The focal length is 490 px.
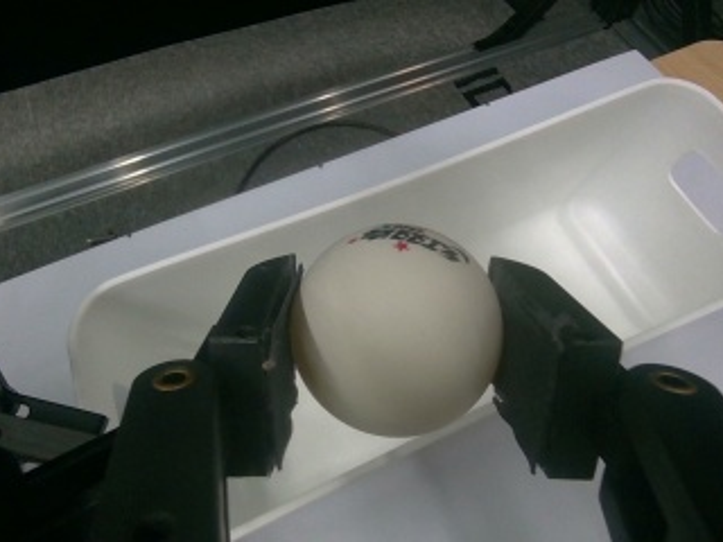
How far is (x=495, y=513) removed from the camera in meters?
0.230

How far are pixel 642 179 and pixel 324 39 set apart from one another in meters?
1.200

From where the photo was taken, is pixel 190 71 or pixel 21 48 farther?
pixel 190 71

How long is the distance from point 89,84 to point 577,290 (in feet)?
4.446

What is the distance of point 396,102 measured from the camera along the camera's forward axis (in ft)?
3.989

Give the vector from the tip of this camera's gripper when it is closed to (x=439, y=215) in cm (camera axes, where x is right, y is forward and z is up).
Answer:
(3.3, 12.9, 3.5)

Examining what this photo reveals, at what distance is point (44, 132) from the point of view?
1175 mm

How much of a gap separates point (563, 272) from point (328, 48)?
1169mm

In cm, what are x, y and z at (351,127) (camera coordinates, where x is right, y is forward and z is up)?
(-2.6, 119.0, 34.8)

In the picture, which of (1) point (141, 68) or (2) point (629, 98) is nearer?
(2) point (629, 98)

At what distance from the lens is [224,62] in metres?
1.260

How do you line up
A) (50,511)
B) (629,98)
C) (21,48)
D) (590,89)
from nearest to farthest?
(50,511) < (629,98) < (590,89) < (21,48)

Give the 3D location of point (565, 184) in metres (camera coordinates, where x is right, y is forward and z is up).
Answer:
(0.114, 0.278, 0.049)

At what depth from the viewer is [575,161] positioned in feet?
0.852

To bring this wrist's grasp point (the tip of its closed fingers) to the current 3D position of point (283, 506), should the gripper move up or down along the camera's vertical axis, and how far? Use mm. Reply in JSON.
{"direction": "down", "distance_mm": 62}

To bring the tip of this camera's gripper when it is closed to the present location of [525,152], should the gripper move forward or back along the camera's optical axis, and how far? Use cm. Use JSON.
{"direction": "forward", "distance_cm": 11.1}

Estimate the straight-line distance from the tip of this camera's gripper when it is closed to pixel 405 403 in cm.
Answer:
3.4

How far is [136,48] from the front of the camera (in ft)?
3.534

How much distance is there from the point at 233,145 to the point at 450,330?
1156 mm

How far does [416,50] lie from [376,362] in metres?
1.330

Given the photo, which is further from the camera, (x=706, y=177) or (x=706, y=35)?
(x=706, y=35)

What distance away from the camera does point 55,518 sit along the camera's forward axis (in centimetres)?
5.8

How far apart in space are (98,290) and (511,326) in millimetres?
152

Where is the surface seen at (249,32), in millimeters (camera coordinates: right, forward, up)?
(-300, 1299, 639)

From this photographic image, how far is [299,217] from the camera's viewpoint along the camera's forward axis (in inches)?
7.45

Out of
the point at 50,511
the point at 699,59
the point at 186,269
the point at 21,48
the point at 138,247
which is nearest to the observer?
the point at 50,511

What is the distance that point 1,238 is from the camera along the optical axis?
1.069 m
